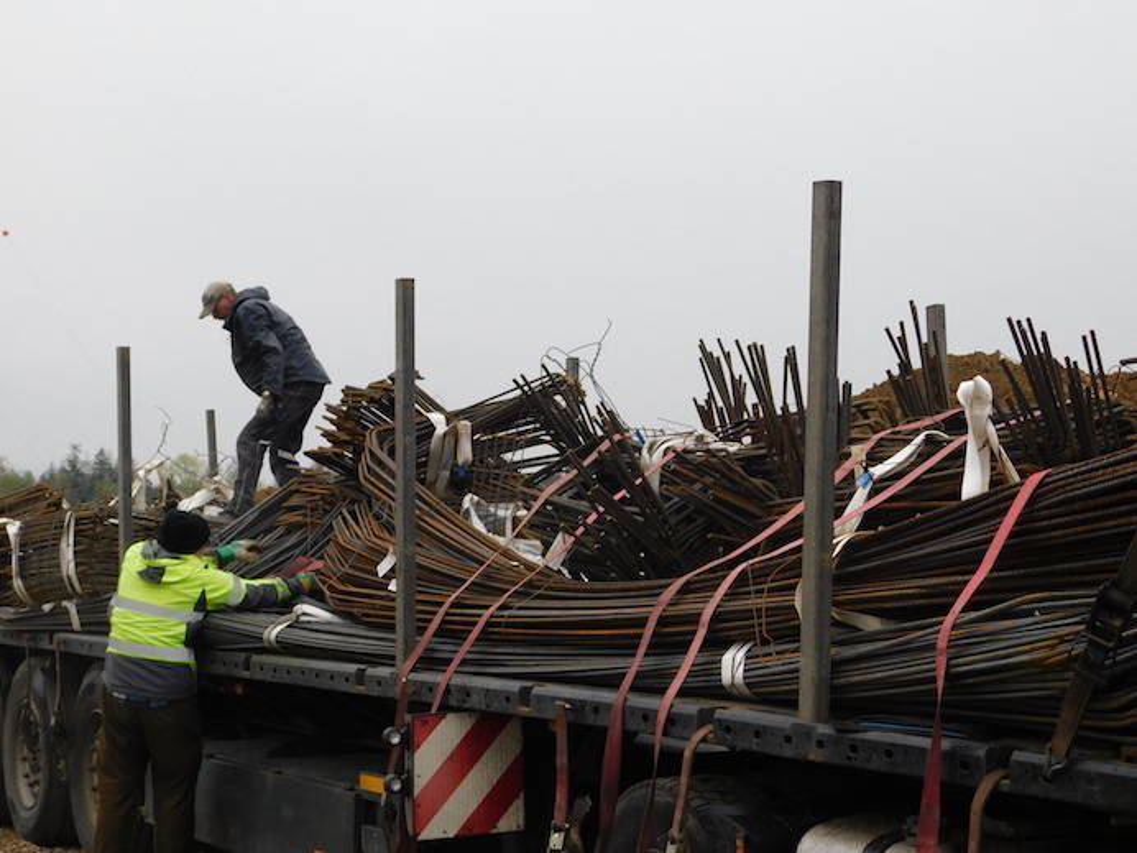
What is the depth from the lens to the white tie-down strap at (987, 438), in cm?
455.5
